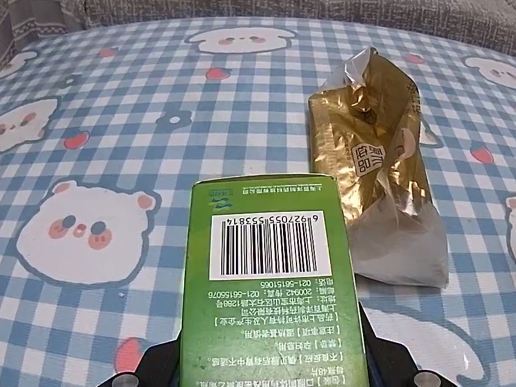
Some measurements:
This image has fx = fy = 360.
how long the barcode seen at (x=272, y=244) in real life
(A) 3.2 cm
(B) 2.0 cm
(A) 3.2 cm

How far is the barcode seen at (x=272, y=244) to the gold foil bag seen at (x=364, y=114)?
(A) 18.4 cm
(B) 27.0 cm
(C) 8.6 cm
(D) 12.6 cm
(A) 18.4 cm

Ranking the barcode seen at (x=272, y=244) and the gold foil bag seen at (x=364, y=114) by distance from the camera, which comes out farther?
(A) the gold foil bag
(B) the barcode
(A) the gold foil bag

